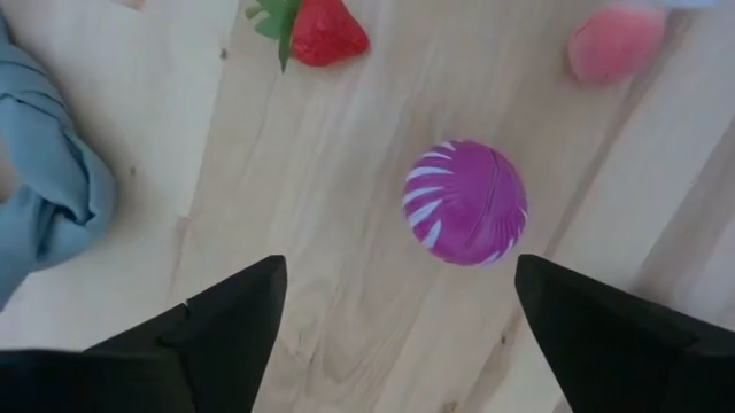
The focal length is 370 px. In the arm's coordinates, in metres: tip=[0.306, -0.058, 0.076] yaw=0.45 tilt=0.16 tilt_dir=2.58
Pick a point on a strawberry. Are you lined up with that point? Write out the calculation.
Strawberry: pixel (315, 28)
Going straight down, the gripper lands at: (404, 230)
Gap right in the picture ≈ -0.039 m
Gap up in the picture ≈ 0.083 m
Picture right, in the arm's axes = (cos(yaw), sin(yaw)) = (cos(0.45), sin(0.45)) = (0.900, 0.435)
Picture up, in the arm's axes = (-sin(yaw), cos(yaw)) = (-0.435, 0.900)
Move = gap right · picture right + gap up · picture up = -0.039 · (0.900, 0.435) + 0.083 · (-0.435, 0.900) = (-0.071, 0.058) m
New position = tip + move = (0.306, -0.058) + (-0.071, 0.058) = (0.235, 0.000) m
Distance to move = √((-0.071)² + 0.058²) = 0.092 m
Lined up (within 0.02 m)? 0.092 ≥ 0.02, so no
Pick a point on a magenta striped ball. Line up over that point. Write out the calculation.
Magenta striped ball: pixel (465, 205)
Going straight down, the gripper lands at: (404, 230)
Gap right in the picture ≈ 0.023 m
Gap up in the picture ≈ 0.012 m
Picture right, in the arm's axes = (cos(yaw), sin(yaw)) = (cos(0.45), sin(0.45)) = (0.900, 0.435)
Picture up, in the arm's axes = (-sin(yaw), cos(yaw)) = (-0.435, 0.900)
Move = gap right · picture right + gap up · picture up = 0.023 · (0.900, 0.435) + 0.012 · (-0.435, 0.900) = (0.015, 0.021) m
New position = tip + move = (0.306, -0.058) + (0.015, 0.021) = (0.321, -0.037) m
Distance to move = √(0.015² + 0.021²) = 0.026 m
Lined up before moving (within 0.02 m)? 0.026 ≥ 0.02, so no
